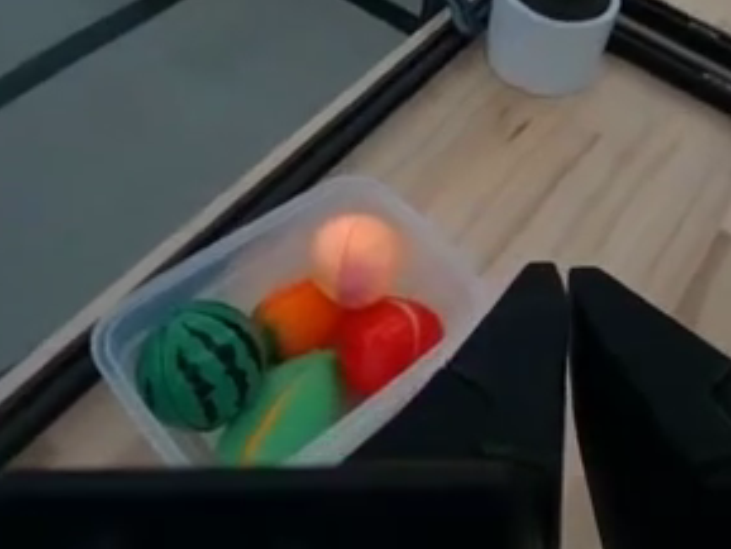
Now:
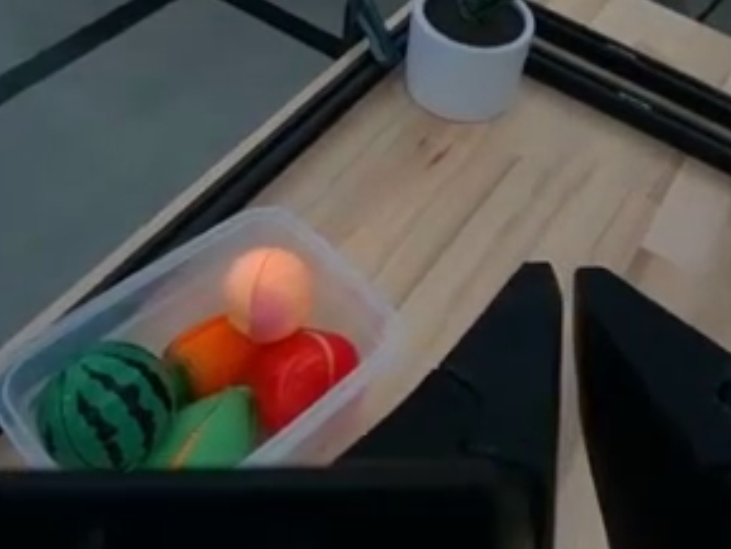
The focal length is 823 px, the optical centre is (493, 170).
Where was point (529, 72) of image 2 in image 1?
[612, 48]
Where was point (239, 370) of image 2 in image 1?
[326, 335]
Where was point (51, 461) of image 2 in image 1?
[150, 414]
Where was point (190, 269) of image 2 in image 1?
[283, 232]
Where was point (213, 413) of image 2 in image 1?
[301, 376]
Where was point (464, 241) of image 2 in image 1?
[543, 216]
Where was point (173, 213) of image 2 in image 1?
[259, 176]
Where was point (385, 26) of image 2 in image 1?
out of view
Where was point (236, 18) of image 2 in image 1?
out of view
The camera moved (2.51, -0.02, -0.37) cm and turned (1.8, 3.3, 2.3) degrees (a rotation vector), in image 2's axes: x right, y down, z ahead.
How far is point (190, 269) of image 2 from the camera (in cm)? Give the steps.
In image 1: (283, 232)
Lens distortion: small
With the camera's turn undone = (283, 232) rotated by (-1.8, -3.3, -2.3) degrees = (234, 269)
Parallax in x = 234 − 190 = 44 px
Pixels from centre = 234 − 493 = -259 px
Depth = (focal length × move right − pixels from centre × move ahead) / parallax = (823 × 2.51 − (-259) × (-0.37)) / 44 = (2065.73 − 95.83) / 44 = 1969.9 / 44 = 44.8 cm
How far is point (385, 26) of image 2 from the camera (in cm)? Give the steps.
In image 1: out of view, so can't triangulate
Depth by eye ≈ 68.9 cm
